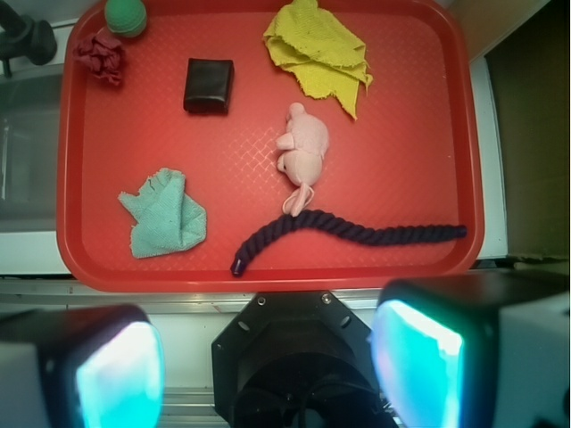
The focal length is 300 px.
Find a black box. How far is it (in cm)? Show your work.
Location: (210, 86)
Endpoints: (207, 114), (209, 60)
Span in pixels = √((209 - 207)² + (114 - 60)²) = 54 px
Actual span ≈ 4.8 cm
Distance = focal length · actual span / span in pixels = 300 · 4.8 / 54 = 26.7 cm
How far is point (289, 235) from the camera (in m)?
0.277
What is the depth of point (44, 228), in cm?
27.6
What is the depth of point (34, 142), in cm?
28.0
